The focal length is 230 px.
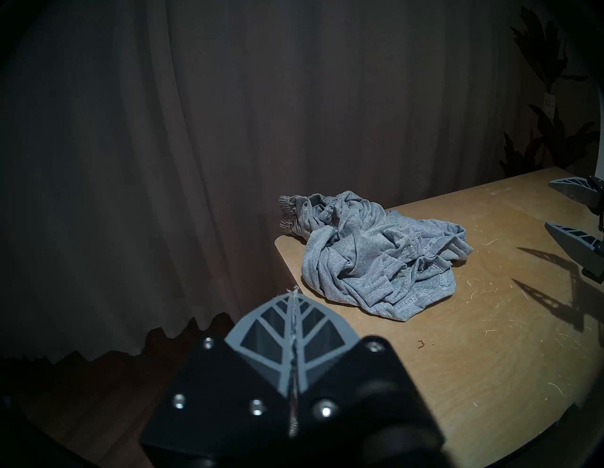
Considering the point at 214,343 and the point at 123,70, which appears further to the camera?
the point at 123,70

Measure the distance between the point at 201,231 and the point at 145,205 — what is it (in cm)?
20.9

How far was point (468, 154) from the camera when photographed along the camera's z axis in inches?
43.52

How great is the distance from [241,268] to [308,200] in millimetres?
729

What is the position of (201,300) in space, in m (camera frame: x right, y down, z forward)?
(-0.429, 0.303, 1.000)

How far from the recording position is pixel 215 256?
88.7cm

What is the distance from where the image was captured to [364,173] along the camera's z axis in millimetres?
1017

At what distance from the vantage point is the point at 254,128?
0.760 metres

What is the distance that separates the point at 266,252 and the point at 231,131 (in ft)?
1.665

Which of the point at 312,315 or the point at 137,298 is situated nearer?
the point at 312,315

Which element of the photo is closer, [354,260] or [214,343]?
[214,343]

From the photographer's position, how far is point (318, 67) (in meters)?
0.745

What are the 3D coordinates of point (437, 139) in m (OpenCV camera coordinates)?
(0.649, -0.430, 0.981)

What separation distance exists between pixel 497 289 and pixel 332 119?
31.66 inches

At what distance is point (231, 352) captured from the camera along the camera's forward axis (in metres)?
0.074

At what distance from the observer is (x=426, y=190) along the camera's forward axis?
110.5 centimetres

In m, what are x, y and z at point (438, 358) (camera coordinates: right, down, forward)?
(0.116, 0.103, 0.170)

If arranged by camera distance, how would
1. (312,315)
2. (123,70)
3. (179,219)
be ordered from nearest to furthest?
(312,315) → (123,70) → (179,219)

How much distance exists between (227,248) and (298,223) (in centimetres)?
64.3

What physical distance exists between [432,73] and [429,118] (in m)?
0.192

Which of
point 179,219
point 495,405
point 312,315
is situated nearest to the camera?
point 312,315

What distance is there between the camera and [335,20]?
26.74 inches

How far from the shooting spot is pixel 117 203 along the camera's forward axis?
69.3cm
